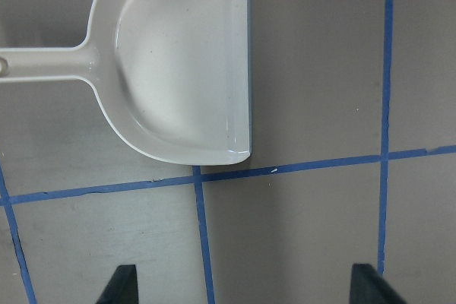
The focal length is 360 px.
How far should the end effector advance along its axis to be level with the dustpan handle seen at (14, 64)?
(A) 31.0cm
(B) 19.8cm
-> (B) 19.8cm
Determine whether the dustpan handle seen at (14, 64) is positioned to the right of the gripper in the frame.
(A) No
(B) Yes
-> (A) No
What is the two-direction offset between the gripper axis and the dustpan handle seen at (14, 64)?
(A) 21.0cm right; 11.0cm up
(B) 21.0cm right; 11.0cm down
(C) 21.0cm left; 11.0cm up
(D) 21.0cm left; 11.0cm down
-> (C) 21.0cm left; 11.0cm up
